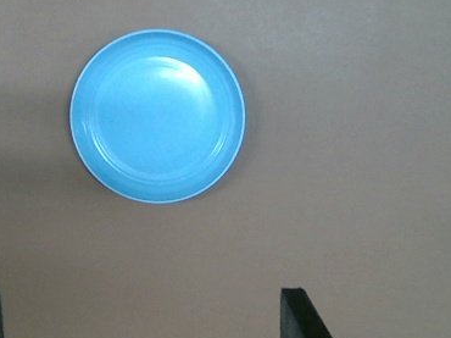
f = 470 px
Question: will need to grip the blue plate, how wide is it
A) 543 mm B) 329 mm C) 897 mm D) 199 mm
Answer: D

Question: In this picture, how far from the camera is the blue plate?
A) 550 mm B) 384 mm C) 187 mm D) 268 mm
Answer: A

